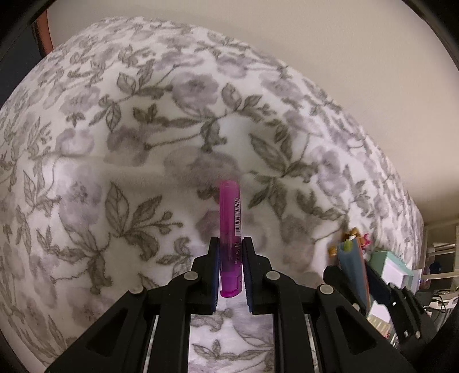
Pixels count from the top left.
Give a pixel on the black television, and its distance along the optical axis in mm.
not found
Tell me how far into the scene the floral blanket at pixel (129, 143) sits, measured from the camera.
155 mm
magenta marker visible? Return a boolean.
true
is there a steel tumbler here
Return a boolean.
false
